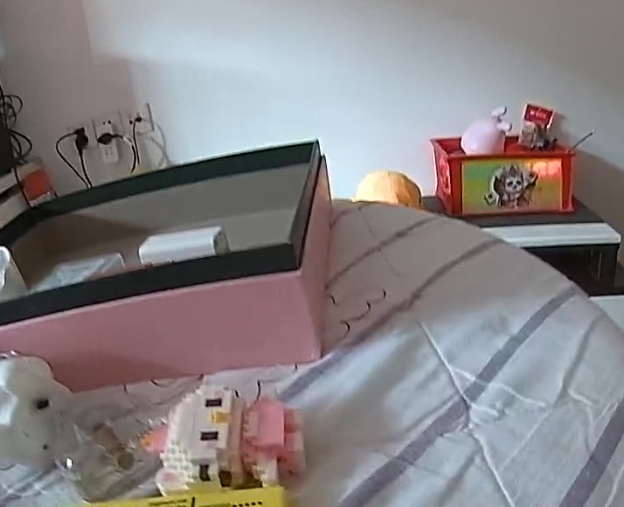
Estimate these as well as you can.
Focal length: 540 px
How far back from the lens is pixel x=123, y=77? Estimated at 138 cm.
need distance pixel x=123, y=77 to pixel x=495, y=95 It comes to 98 cm.
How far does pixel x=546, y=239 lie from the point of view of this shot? I'd say 112 cm.
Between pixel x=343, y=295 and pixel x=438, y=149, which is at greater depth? Pixel x=438, y=149 lies farther out.
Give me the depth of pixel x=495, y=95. 137 cm from the camera.
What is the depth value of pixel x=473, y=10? The camera is 129 cm from pixel x=473, y=10.
